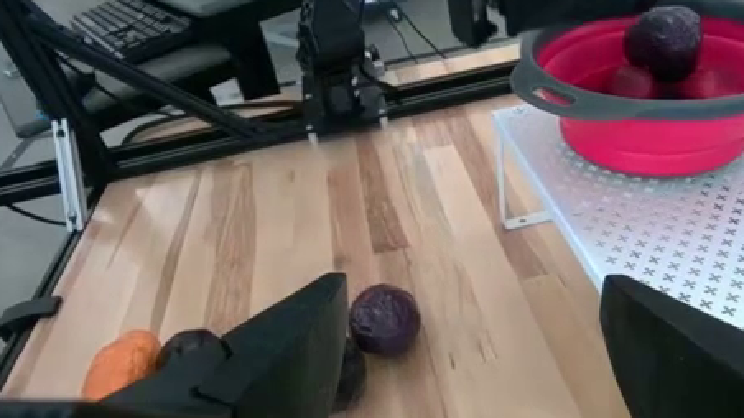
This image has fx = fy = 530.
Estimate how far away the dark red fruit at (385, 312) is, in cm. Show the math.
Actual span ~ 5.9 cm
Edge pixels: (385, 285), (385, 356)
Apparent span = 356 - 285 = 71 px
Depth = focal length * actual span / apparent span = 530 * 5.9 / 71 = 44.0 cm
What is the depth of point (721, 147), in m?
0.359
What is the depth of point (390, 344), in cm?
44.0
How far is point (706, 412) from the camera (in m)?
0.072
